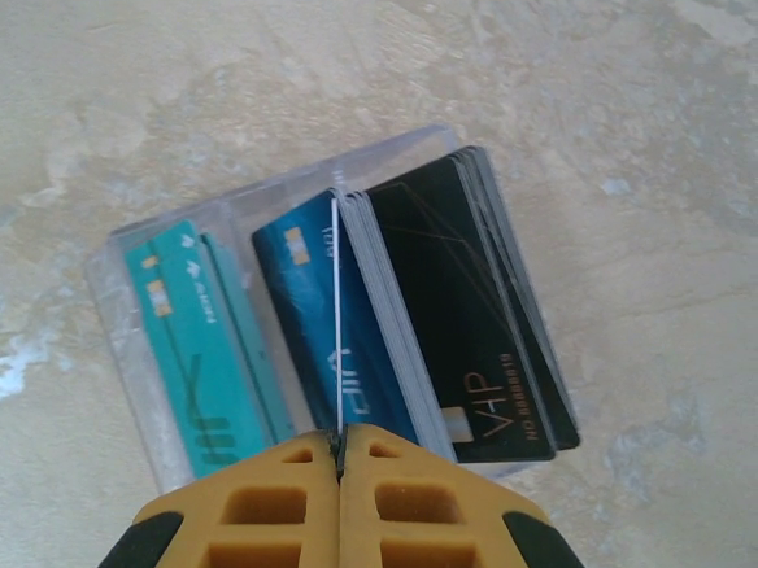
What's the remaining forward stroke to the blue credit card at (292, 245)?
6 cm
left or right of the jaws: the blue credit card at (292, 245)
Left
